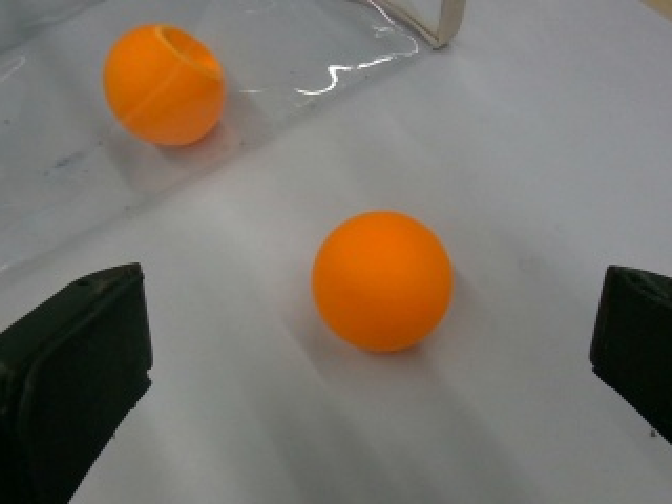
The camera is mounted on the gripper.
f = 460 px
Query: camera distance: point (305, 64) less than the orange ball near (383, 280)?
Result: No
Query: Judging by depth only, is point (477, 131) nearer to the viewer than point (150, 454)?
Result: No
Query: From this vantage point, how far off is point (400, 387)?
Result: Roughly 139 millimetres.
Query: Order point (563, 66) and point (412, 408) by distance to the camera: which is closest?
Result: That would be point (412, 408).
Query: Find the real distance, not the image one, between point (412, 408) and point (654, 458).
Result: It's about 70 millimetres.
